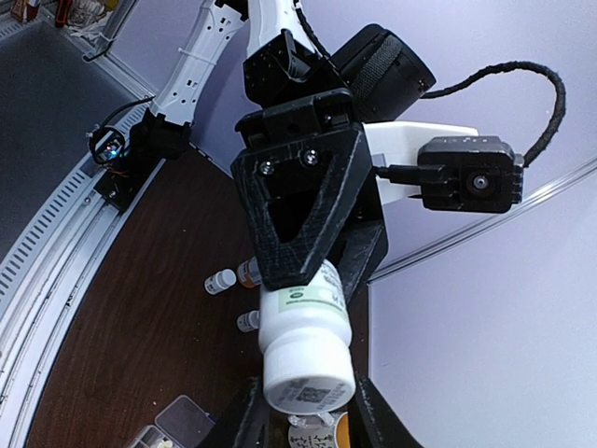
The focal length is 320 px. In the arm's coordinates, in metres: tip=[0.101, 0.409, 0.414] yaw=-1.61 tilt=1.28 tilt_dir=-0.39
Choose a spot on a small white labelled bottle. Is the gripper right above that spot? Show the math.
Small white labelled bottle: pixel (305, 333)
Where the gripper would land: (79, 398)
Offset right in the picture ≈ -0.017 m, after correcting for the viewing angle (in raw pixels, the point is right of the landing spot)
Offset up in the picture ≈ 0.012 m
Picture right, in the arm's axes = (cos(yaw), sin(yaw)) = (cos(-1.61), sin(-1.61)) = (-0.039, -0.999)
Picture up, in the arm's axes = (-sin(yaw), cos(yaw)) = (0.999, -0.039)
Move = offset right * picture right + offset up * picture up = -0.017 * (-0.039, -0.999) + 0.012 * (0.999, -0.039) = (0.013, 0.017) m
Target = tip + move = (0.101, 0.409) + (0.013, 0.017) = (0.114, 0.426) m
Distance to move = sqrt(0.013^2 + 0.017^2) = 0.021 m
Lined up (within 0.02 m)? 0.021 >= 0.02, so no
